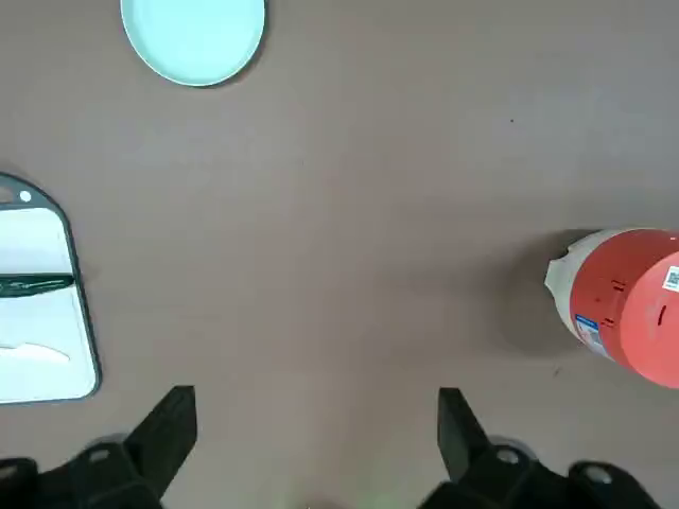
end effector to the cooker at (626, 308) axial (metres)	0.29
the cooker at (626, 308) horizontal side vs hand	right
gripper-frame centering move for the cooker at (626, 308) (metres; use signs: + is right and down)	[0.32, 0.04]
